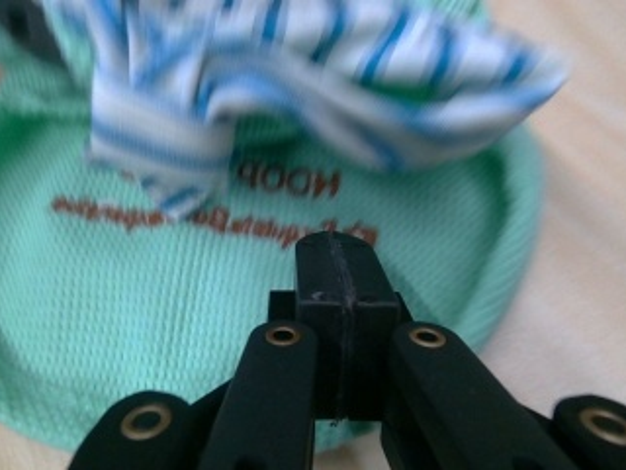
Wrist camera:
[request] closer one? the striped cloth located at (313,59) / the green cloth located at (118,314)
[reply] striped cloth
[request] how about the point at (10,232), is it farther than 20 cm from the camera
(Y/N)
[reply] N
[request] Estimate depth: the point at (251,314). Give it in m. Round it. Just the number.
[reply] 0.10
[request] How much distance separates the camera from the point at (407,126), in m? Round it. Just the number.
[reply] 0.09
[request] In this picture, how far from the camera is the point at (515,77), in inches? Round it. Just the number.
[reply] 3
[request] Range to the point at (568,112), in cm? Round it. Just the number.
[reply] 14
